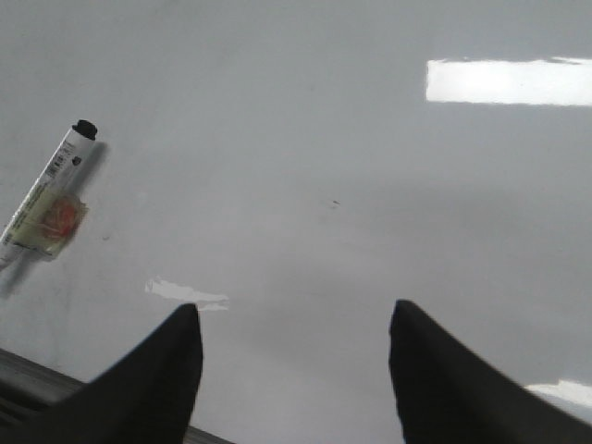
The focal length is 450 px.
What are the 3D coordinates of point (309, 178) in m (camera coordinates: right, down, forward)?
(0.006, -0.020, 0.261)

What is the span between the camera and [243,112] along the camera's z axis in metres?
0.282

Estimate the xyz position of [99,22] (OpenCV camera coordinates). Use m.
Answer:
(-0.147, -0.139, 0.336)

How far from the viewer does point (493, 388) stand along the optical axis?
0.075 m

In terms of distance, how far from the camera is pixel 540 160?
220mm

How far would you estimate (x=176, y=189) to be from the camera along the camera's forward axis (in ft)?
0.956

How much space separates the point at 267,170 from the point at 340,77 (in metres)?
0.069

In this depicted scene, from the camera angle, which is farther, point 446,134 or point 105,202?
point 105,202

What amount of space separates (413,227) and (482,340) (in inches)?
2.49

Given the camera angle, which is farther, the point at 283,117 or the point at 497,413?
the point at 283,117

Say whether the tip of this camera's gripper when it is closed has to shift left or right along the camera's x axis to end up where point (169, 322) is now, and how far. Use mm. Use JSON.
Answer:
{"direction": "left", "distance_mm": 29}

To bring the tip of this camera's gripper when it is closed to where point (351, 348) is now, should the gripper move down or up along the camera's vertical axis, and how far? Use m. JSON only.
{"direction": "down", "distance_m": 0.040}

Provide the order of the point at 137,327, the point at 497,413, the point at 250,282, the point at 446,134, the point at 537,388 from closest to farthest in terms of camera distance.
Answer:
the point at 497,413
the point at 537,388
the point at 446,134
the point at 250,282
the point at 137,327

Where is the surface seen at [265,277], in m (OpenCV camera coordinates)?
(-0.019, 0.038, 0.261)

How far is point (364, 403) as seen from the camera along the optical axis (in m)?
0.232

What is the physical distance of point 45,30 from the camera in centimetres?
35.5

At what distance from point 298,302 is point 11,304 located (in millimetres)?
216

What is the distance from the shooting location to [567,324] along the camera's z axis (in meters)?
0.207

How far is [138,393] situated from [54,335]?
0.275 meters

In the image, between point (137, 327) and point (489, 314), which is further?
point (137, 327)

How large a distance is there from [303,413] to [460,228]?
0.127 meters

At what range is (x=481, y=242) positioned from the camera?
224mm

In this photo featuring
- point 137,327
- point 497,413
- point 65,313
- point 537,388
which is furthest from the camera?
point 65,313

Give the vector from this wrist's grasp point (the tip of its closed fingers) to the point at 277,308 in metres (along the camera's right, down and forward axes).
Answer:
(-0.013, 0.023, 0.139)

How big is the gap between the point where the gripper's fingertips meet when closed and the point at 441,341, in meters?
0.038

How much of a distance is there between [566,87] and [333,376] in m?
0.185

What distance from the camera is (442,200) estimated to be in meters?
0.233
